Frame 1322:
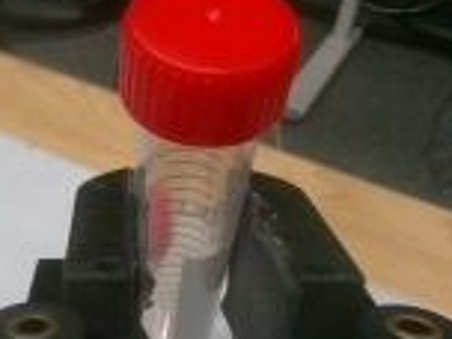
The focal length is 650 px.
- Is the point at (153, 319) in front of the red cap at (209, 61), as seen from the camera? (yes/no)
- No.
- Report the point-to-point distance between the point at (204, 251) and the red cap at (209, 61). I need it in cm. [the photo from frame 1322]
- 3.1 cm.
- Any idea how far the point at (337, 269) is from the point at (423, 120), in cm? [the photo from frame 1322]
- 153.2 cm.
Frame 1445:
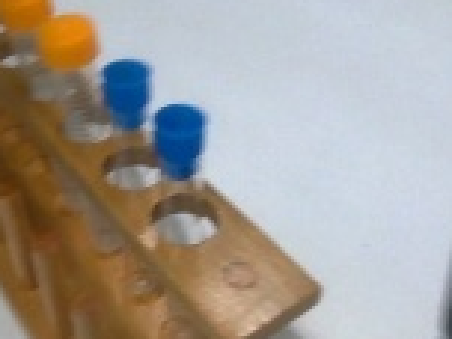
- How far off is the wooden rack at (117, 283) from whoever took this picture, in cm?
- 27.5 cm.
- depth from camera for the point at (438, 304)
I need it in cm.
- 30.2 cm.
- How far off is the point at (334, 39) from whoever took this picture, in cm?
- 45.3 cm.
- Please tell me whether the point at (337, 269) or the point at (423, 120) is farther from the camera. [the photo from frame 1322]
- The point at (423, 120).
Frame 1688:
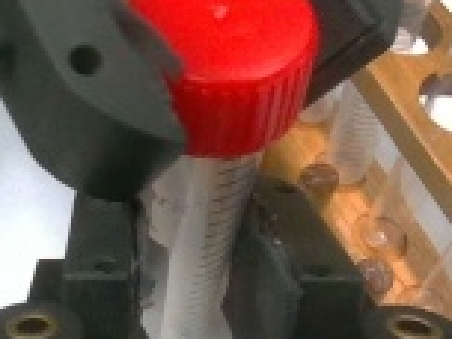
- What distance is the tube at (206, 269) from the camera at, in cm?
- 9.0 cm.
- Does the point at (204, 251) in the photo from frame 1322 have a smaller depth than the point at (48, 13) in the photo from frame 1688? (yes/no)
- No.
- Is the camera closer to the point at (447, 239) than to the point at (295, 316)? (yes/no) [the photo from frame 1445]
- No.
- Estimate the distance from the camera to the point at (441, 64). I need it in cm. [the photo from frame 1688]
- 18.7 cm.
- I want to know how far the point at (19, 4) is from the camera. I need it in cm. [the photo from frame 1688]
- 6.0 cm.
